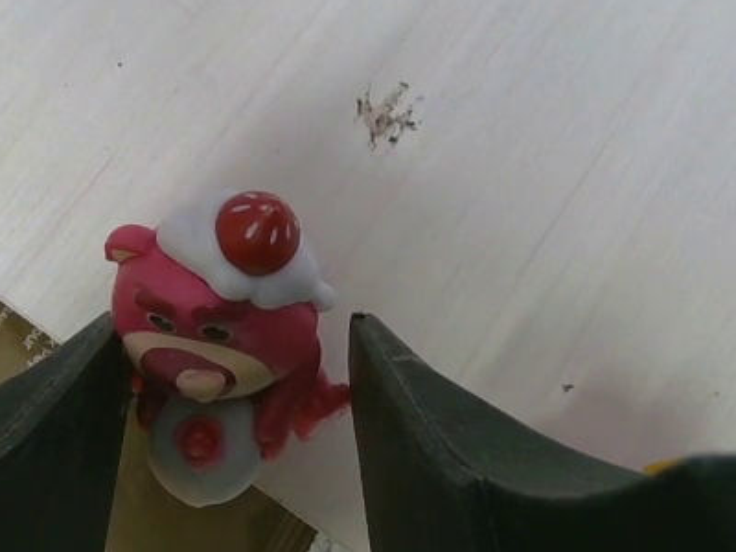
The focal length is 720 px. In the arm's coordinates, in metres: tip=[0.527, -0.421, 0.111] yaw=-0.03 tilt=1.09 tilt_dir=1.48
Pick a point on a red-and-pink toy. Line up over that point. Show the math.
Red-and-pink toy: at (221, 293)
Spot straight below the gripper: (239, 329)
Error right in the image: about -0.004 m
Error up in the image: about 0.003 m
Image right, in the arm's axes = (cos(yaw), sin(yaw)) = (cos(-0.03), sin(-0.03)) = (1.000, -0.030)
Image up, in the arm's axes = (-sin(yaw), cos(yaw)) = (0.030, 1.000)
Move = error right * image right + error up * image up = -0.004 * (1.000, -0.030) + 0.003 * (0.030, 1.000) = (-0.004, 0.003) m
Goal = tip + move = (0.527, -0.421) + (-0.004, 0.003) = (0.523, -0.418) m
Length of the move = sqrt((-0.004)^2 + 0.003^2) = 0.005 m
Lined up already (within 0.02 m)? 0.005 < 0.02, so yes
